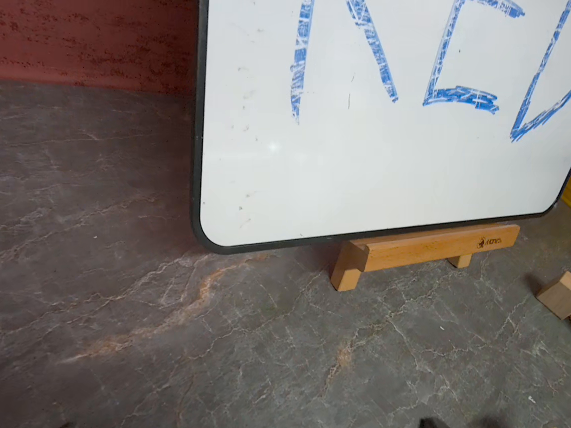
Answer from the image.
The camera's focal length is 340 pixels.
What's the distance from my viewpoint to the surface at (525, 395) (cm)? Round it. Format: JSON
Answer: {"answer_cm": 28}
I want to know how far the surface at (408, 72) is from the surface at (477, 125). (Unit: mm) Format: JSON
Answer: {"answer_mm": 93}
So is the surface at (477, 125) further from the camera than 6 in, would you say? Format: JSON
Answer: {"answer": true}
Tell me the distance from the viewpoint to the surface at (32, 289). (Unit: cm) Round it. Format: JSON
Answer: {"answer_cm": 20}
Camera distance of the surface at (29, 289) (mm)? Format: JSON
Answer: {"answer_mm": 196}
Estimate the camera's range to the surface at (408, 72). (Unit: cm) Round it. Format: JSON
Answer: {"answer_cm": 24}
